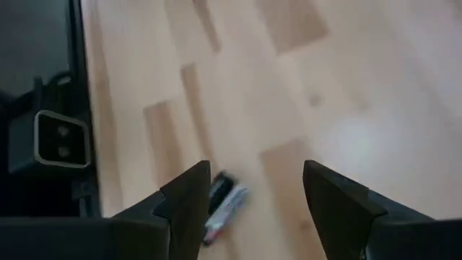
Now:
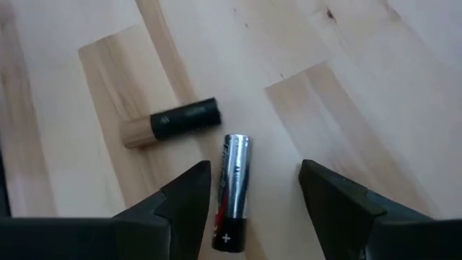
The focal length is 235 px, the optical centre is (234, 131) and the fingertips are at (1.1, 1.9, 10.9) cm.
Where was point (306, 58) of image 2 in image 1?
[292, 132]
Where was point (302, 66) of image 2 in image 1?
[288, 138]
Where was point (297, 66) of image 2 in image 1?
[283, 136]
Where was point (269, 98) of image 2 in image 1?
[261, 161]
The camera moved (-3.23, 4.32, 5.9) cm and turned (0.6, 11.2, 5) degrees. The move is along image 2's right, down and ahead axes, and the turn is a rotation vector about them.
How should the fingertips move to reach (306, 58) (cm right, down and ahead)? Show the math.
Same point in image 1: (292, 132)
Lens distortion: small
Corrected for the turn = (292, 132) rotated by (-0.6, -11.2, -5) degrees = (245, 131)
Shift in y = 131 - 58 = 73 px
Pixels from centre = 131 - 131 = 0 px
Depth = (focal length * move down - pixels from centre * move ahead) / shift = (235 * 4.32 - 0 * 5.9) / 73 = (1015.2 - 0) / 73 = 1015.2 / 73 = 13.9 cm
Right of the camera = (x - centre x) * depth / focal length = (306 - 234) * 13.9 / 235 = 4.3 cm
Down from the camera = (y - centre y) * depth / focal length = (58 - 131) * 13.9 / 235 = -4.3 cm
From the fingertips = (right, down, depth) - fingertips = (4.3, -4.3, 13.9) - (1.1, 1.9, 10.9) = (3.2, -6.2, 3.0) cm
Would the fingertips close on that exact spot? no
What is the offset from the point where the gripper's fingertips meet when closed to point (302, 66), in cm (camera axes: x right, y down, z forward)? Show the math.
Same point in image 1: (288, 138)
Lens distortion: small
Corrected for the turn = (288, 138) rotated by (-0.6, -11.2, -5) degrees = (242, 138)
Shift in y = 138 - 66 = 72 px
Pixels from centre = 138 - 131 = 7 px
Depth = (focal length * move down - pixels from centre * move ahead) / shift = (235 * 4.32 - 7 * 5.9) / 72 = (1015.2 - 41.3) / 72 = 973.9 / 72 = 13.5 cm
Right of the camera = (x - centre x) * depth / focal length = (302 - 234) * 13.5 / 235 = 3.9 cm
Down from the camera = (y - centre y) * depth / focal length = (66 - 131) * 13.5 / 235 = -3.7 cm
From the fingertips = (right, down, depth) - fingertips = (3.9, -3.7, 13.5) - (1.1, 1.9, 10.9) = (2.8, -5.6, 2.6) cm
Would the fingertips close on that exact spot? no
